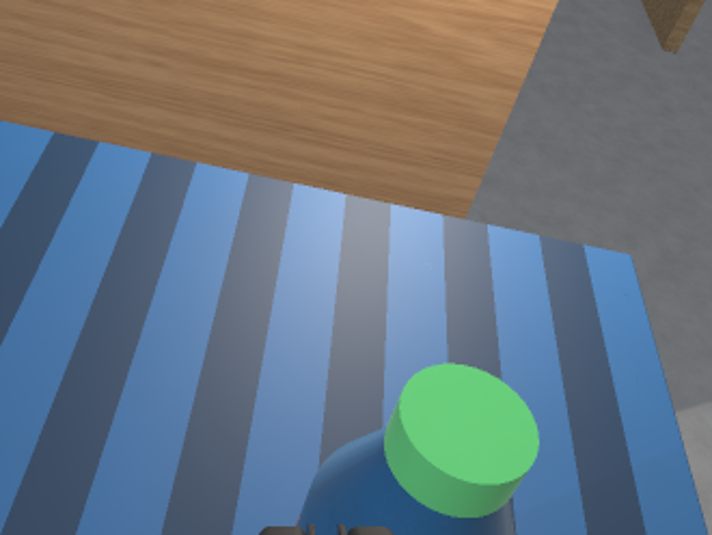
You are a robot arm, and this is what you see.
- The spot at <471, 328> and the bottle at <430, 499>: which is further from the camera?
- the spot at <471, 328>
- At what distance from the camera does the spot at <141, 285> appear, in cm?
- approximately 38.2 cm
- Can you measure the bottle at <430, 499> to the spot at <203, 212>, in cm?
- approximately 27.3 cm
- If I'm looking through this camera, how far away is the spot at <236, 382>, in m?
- approximately 0.357 m
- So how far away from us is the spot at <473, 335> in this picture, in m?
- approximately 0.410 m
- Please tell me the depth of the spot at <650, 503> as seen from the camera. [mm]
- approximately 366 mm
